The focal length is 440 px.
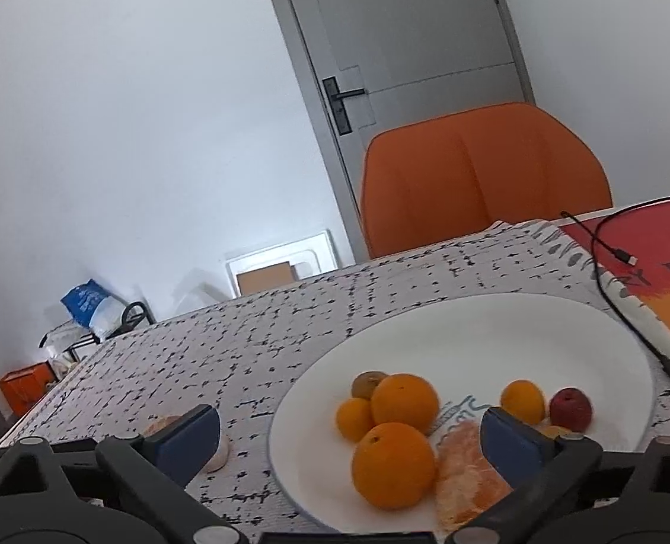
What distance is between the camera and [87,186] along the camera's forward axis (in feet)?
5.95

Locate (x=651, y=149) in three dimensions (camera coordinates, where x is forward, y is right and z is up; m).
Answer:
(0.874, 0.786, 0.326)

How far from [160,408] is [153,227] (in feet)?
5.48

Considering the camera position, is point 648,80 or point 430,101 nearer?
point 648,80

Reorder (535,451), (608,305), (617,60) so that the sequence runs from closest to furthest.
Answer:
(535,451) → (608,305) → (617,60)

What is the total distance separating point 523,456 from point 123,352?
57.9 centimetres

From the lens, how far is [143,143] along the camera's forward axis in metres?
1.74

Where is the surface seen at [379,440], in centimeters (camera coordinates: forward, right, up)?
(19.1, 2.0, -7.7)

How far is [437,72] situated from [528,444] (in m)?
1.72

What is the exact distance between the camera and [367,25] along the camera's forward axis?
1.53 m

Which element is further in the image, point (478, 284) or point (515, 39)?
point (515, 39)

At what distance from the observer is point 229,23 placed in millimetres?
1557

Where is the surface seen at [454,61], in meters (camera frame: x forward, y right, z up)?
(1.547, 0.455, 0.826)

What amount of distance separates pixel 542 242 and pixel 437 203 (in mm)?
347

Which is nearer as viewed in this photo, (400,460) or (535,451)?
(535,451)

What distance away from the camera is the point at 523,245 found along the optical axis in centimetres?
45.1

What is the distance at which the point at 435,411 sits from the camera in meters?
0.23

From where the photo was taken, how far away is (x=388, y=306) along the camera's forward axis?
0.42 m

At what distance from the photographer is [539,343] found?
0.833 ft

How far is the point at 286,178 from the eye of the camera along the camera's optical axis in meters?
1.76

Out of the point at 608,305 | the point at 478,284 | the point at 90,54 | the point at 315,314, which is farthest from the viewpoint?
the point at 90,54

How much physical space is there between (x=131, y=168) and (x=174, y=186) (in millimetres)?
229

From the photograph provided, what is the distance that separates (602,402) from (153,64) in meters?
1.95
